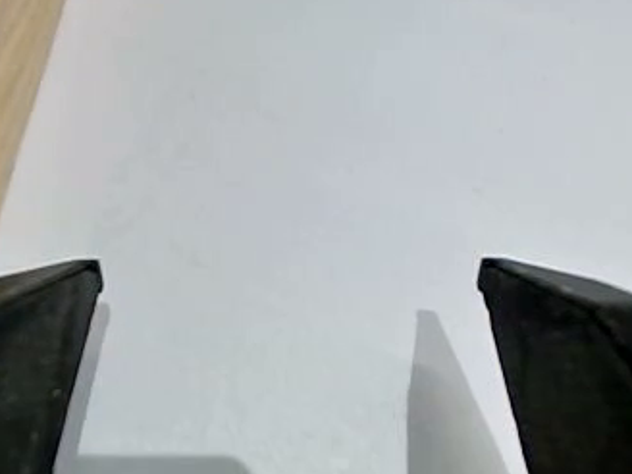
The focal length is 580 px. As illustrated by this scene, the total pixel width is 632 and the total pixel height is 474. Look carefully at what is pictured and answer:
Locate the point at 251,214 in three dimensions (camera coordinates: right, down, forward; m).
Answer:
(-0.014, -0.005, 0.127)

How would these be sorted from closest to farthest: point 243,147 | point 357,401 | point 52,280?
point 52,280 < point 357,401 < point 243,147

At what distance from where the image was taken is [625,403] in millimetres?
63

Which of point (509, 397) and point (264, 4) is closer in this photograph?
point (509, 397)

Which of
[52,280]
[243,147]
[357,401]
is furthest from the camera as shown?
[243,147]

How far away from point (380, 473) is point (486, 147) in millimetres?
81

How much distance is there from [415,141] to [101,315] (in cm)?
8.2

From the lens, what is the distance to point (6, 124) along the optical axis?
0.401 ft

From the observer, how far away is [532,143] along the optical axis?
0.476 ft

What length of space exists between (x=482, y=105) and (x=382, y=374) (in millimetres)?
77

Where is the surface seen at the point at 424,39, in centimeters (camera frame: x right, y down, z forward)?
(2.9, -5.4, 16.1)

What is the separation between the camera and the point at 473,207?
5.28 inches

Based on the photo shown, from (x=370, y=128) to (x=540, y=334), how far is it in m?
0.07

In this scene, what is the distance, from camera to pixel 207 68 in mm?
148

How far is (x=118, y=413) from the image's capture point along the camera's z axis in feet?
0.34

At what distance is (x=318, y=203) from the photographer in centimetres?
13.1

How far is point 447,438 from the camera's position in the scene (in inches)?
4.21

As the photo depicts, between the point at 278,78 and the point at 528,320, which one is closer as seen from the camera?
the point at 528,320

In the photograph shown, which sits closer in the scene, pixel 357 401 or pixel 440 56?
pixel 357 401

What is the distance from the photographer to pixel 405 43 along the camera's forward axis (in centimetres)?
15.9

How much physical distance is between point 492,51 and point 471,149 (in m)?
0.04

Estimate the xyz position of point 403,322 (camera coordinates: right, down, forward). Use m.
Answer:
(0.018, 0.017, 0.118)

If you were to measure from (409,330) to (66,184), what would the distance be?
0.08 m
